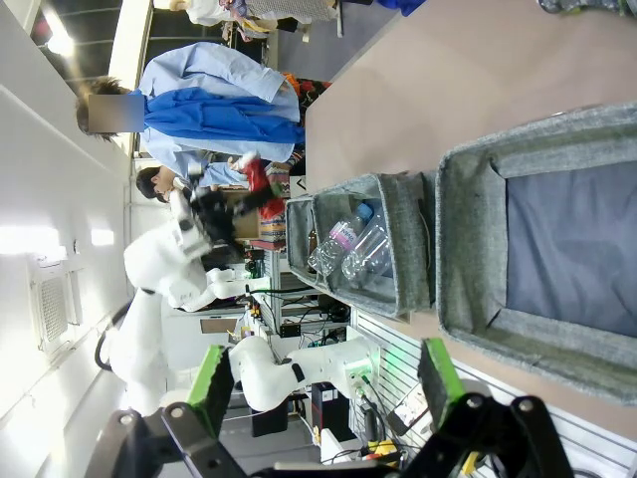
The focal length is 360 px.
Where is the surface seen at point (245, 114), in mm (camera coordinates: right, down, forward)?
(-258, -459, 1181)

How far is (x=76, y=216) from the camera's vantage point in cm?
312.2

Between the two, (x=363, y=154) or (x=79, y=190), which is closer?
(x=363, y=154)

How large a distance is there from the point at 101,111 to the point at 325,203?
0.909 metres

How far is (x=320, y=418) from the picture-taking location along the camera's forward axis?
2332 millimetres

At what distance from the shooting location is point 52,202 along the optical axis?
2.567m

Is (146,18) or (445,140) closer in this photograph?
(445,140)

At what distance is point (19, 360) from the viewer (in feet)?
5.615

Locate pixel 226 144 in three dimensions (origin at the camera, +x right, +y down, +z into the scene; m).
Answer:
(-0.335, -0.363, 1.237)

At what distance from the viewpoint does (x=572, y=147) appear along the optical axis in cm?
29.1

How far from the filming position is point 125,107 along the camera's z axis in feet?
3.619

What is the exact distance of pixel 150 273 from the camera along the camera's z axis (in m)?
0.605

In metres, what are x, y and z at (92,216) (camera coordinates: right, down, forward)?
(-2.617, -0.333, 3.569)

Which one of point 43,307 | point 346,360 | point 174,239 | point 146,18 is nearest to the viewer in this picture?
point 174,239

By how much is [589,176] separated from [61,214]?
365.9 cm

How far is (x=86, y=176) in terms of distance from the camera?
342.8 cm

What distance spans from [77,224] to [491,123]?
151.47 inches

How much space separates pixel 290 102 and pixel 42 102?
8.644ft

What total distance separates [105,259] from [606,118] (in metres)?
4.727

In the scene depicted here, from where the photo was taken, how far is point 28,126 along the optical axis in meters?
2.097

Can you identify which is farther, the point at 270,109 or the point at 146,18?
the point at 146,18

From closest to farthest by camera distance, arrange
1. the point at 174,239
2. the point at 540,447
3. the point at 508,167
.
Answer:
the point at 540,447, the point at 508,167, the point at 174,239

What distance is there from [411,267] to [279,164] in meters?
1.906
